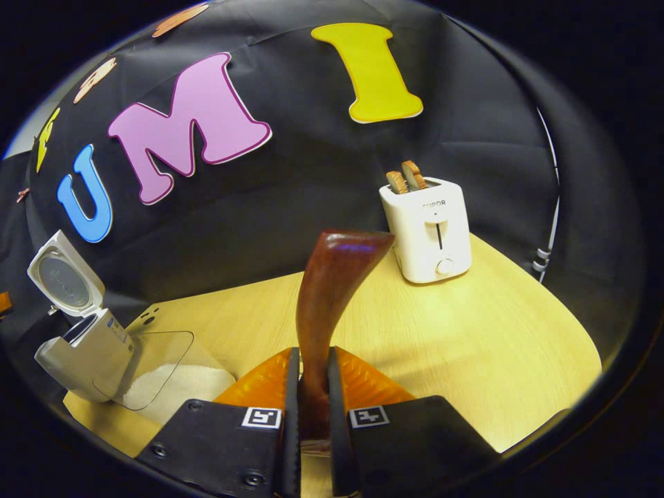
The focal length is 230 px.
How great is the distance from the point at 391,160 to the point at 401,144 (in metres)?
0.04

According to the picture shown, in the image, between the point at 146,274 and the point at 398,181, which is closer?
the point at 398,181

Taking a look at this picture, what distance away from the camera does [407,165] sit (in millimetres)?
350

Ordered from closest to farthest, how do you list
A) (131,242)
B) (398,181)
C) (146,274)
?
(398,181) < (131,242) < (146,274)

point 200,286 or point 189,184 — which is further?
point 200,286

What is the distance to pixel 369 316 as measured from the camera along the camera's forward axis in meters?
0.31

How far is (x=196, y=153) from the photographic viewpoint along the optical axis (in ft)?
1.11

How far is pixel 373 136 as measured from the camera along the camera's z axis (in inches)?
14.51

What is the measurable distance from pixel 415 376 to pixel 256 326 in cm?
29.2

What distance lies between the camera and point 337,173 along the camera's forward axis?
0.41m

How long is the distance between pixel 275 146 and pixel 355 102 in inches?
7.06

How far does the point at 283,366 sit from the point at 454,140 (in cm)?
50.2

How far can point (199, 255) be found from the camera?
19.33 inches

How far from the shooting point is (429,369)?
19.0cm

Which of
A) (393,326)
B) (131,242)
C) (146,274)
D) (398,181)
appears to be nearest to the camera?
(393,326)

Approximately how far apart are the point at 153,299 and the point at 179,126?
69.3 centimetres

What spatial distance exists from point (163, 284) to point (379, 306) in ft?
2.12

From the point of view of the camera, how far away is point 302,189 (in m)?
0.42

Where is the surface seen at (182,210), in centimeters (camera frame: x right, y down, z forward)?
(-33.2, -10.3, 41.0)

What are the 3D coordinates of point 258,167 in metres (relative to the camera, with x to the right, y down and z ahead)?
(-0.137, -0.179, 0.382)

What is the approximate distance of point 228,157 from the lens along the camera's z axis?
35.7 centimetres

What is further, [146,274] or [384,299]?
[146,274]

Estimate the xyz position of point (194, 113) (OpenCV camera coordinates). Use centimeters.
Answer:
(-25.2, -30.5, 28.6)
